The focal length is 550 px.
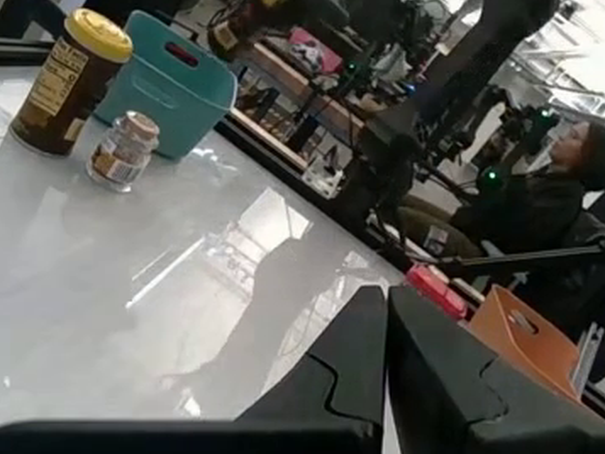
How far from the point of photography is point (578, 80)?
411.0 cm

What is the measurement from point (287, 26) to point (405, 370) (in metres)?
0.540

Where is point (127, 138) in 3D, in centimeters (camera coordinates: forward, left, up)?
(45.2, 14.0, 7.2)

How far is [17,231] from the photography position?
35.8 cm

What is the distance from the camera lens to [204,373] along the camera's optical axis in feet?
1.161

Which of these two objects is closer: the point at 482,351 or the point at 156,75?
the point at 482,351

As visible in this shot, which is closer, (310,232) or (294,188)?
(310,232)

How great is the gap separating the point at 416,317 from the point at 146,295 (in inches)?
12.69

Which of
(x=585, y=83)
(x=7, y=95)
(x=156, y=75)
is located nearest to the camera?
(x=7, y=95)

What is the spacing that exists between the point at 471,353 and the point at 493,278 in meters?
0.775

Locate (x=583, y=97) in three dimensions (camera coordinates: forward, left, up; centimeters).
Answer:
(409.1, -218.3, 100.6)

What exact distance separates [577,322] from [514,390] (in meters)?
0.795

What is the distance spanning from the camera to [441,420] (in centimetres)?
6.8

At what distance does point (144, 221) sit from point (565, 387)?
52.1cm

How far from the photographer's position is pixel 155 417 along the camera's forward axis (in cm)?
30.3

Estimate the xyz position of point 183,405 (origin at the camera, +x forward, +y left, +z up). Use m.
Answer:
(0.322, 0.068, -0.103)

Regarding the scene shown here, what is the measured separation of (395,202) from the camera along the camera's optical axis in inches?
30.70

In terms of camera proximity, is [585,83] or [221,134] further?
[585,83]

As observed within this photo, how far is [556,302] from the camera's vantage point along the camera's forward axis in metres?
0.779

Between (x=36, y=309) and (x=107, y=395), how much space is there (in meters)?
0.065

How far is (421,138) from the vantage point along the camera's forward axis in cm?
71.4

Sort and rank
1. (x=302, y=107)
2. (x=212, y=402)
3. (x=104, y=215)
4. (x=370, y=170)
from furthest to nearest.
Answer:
1. (x=302, y=107)
2. (x=370, y=170)
3. (x=104, y=215)
4. (x=212, y=402)

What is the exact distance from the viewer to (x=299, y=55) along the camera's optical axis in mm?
2018
